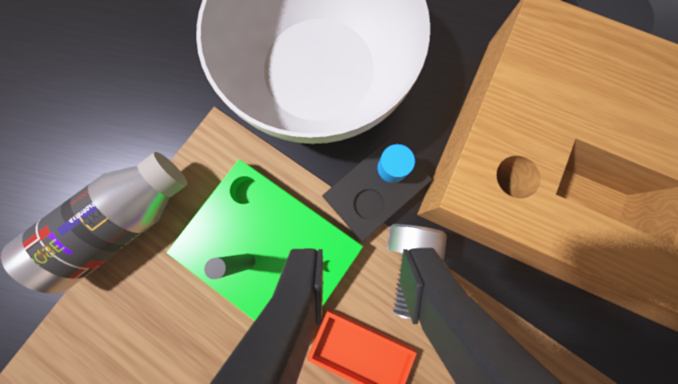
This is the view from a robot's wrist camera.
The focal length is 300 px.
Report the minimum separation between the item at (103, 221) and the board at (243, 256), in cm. 2
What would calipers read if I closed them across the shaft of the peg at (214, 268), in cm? 1
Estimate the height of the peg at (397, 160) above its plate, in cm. 2
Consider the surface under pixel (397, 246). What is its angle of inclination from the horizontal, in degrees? 50
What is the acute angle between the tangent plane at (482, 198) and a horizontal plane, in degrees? 0
